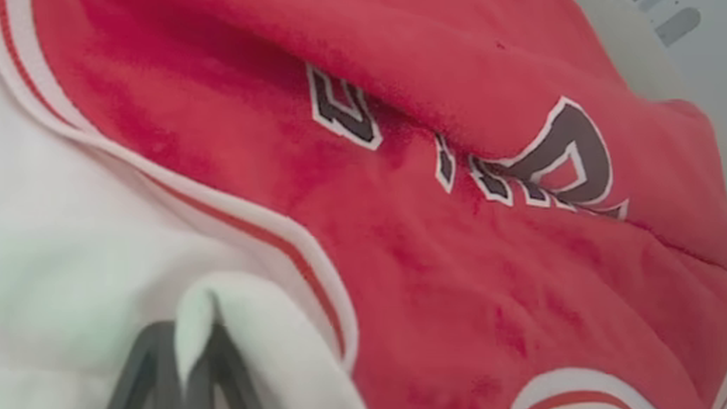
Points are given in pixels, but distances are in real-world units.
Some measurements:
How long would a straight line from point (470,314) to point (454,394) be? About 2.3cm.
Taking point (454,394) as the closer one, how much farther is point (480,169)? About 5.2cm.
So how far away from us is point (366,110) in this picture? About 19.0cm.
